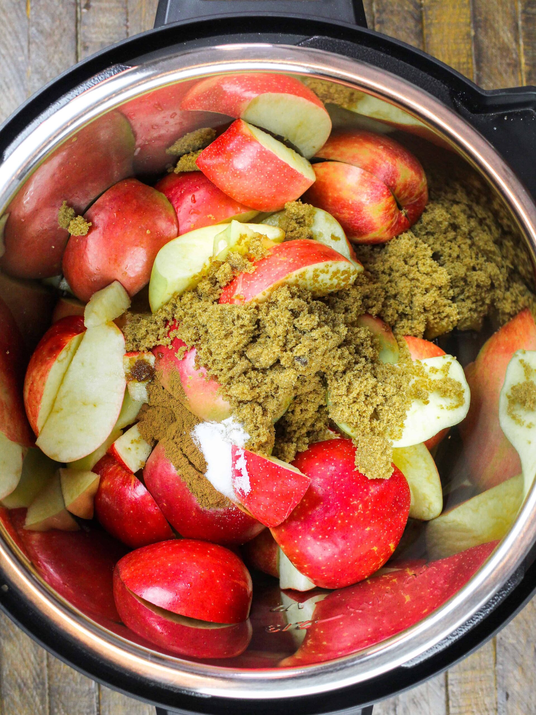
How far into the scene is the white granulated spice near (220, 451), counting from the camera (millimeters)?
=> Close to 333 millimeters.
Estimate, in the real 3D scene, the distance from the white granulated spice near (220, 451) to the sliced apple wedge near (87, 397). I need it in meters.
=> Straight line: 0.067 meters.
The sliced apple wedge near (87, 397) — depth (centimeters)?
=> 34.3 centimeters or so.
